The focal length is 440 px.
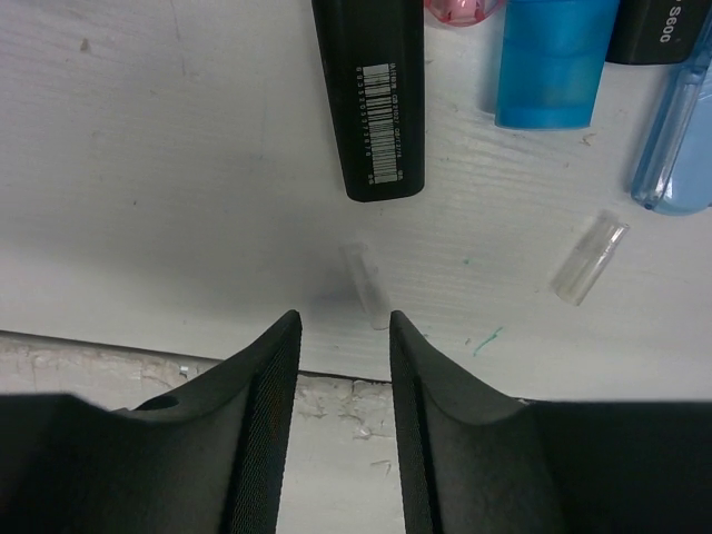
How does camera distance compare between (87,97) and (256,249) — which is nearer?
(87,97)

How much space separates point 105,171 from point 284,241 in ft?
0.188

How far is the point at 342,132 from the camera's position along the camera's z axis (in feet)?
0.381

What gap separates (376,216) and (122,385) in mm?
120

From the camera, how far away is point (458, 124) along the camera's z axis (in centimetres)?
12.8

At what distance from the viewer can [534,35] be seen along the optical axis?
105 millimetres

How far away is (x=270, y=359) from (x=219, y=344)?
0.075 meters

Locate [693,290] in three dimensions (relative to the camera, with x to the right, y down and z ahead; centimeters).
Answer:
(12.8, 0.8, 16.6)

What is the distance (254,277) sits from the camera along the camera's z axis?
0.497 feet

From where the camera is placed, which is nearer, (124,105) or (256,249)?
(124,105)

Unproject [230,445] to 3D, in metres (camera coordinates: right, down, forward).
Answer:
(-0.022, 0.029, 0.071)

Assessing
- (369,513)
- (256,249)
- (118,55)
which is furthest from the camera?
(369,513)

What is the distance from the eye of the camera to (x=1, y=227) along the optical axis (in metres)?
0.136

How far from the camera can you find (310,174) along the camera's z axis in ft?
0.436

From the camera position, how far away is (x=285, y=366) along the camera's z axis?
11.5cm

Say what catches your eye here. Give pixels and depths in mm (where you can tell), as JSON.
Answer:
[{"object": "clear cap", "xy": [590, 259]}, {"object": "black-bodied highlighter", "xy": [373, 100], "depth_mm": 110}, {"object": "blue highlighter", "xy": [553, 57], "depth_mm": 107}]

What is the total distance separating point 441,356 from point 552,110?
0.071 metres

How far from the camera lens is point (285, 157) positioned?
130 millimetres
